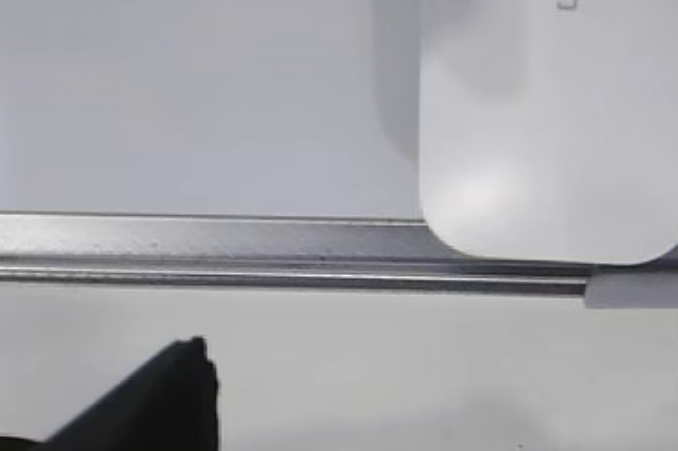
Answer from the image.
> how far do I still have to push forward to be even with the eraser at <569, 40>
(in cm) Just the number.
8.1
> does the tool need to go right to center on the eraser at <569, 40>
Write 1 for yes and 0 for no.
1
